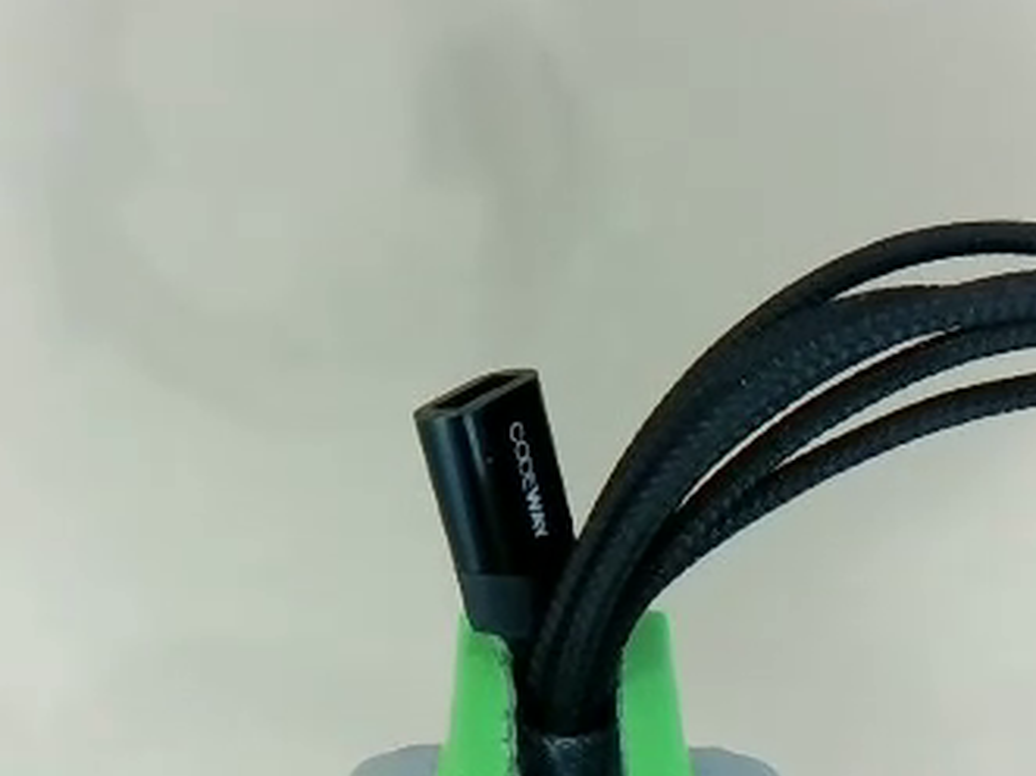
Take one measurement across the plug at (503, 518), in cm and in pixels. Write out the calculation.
True span ~ 1.6 cm
Endpoints: (444, 534), (565, 502)
Apparent span = sqrt((565 - 444)**2 + (534 - 502)**2) = 125 px
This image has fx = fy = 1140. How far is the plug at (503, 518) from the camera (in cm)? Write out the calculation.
Depth = focal length * true span / apparent span = 1140 * 1.6 / 125 = 14.6 cm
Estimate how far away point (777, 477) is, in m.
0.139
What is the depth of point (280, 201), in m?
0.289
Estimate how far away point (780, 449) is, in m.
0.137
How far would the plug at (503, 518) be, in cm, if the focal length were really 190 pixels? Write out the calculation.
Depth = focal length * true span / apparent span = 190 * 1.6 / 125 = 2.4 cm
